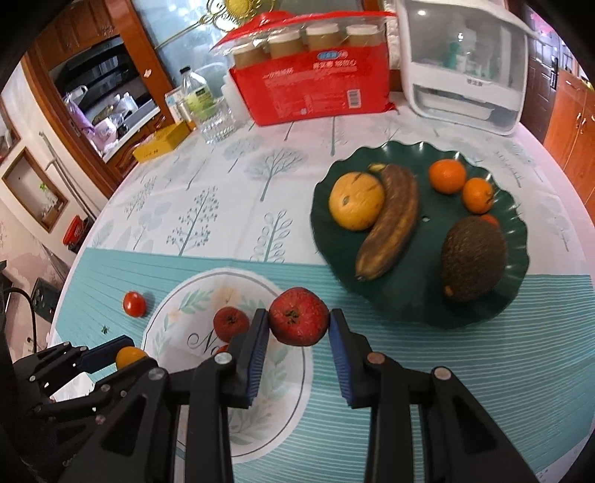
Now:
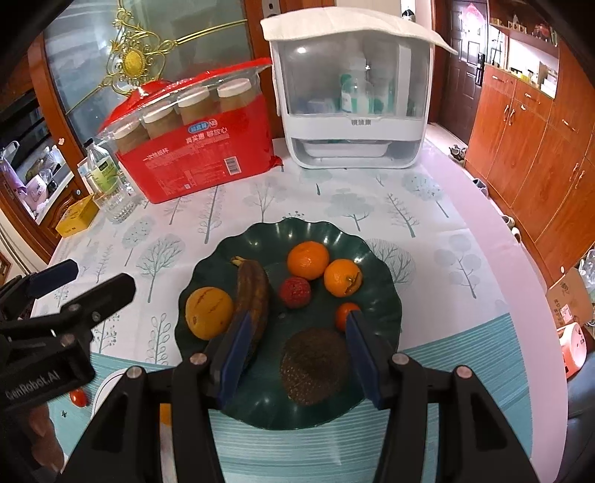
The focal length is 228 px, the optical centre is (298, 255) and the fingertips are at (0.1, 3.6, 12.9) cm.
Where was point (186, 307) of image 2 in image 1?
[333, 189]
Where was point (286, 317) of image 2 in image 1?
[431, 221]
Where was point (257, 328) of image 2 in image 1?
[415, 218]
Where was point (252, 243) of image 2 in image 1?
[388, 157]
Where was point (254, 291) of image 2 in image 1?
[410, 183]
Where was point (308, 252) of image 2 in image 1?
[449, 166]
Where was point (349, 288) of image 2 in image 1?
[487, 202]
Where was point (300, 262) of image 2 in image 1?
[443, 173]
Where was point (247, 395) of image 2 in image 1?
[397, 290]
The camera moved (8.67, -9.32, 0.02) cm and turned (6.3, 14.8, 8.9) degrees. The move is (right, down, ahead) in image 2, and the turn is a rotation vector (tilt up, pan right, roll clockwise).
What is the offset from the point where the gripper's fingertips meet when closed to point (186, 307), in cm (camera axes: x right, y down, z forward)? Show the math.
In image 1: (333, 189)
Lens distortion: too large to triangulate
Depth ~ 21.0 cm
Right of the camera ~ -11.5 cm
Down from the camera ~ 5.3 cm
Offset = (right, down, depth) - fingertips = (-11.5, 5.3, 21.0) - (0.1, 3.6, 12.9) = (-11.6, 1.7, 8.1) cm
Between the fingers? no
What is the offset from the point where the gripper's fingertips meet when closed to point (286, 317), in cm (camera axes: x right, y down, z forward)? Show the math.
In image 1: (431, 221)
Lens distortion: too large to triangulate
Depth ~ 23.7 cm
Right of the camera ~ -1.2 cm
Down from the camera ~ 6.7 cm
Offset = (right, down, depth) - fingertips = (-1.2, 6.7, 23.7) - (0.1, 3.6, 12.9) = (-1.3, 3.1, 10.8) cm
Between the fingers? no
